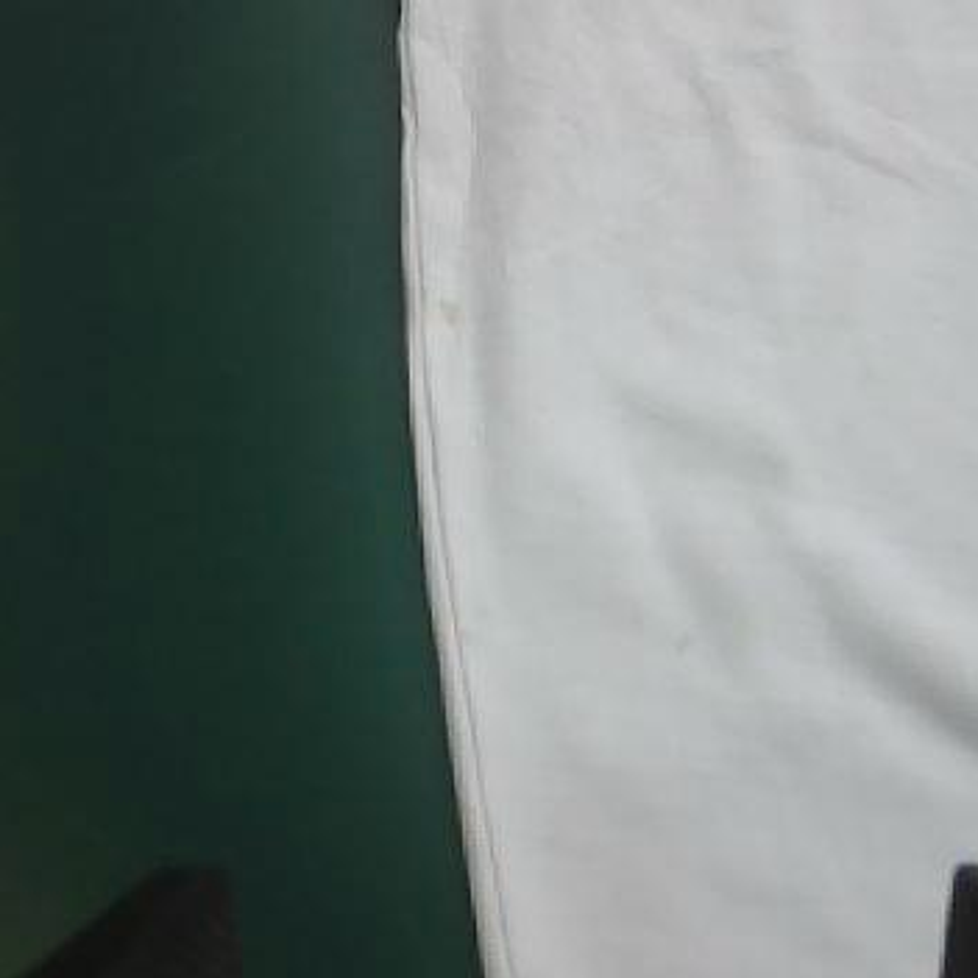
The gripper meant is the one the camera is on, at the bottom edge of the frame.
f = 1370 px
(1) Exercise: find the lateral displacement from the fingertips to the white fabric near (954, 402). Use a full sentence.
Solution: The arm's lateral step to align the jaws with the white fabric is 88 millimeters right.
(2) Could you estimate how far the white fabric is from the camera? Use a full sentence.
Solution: In this image, the depth of the white fabric is roughly 328 millimeters.
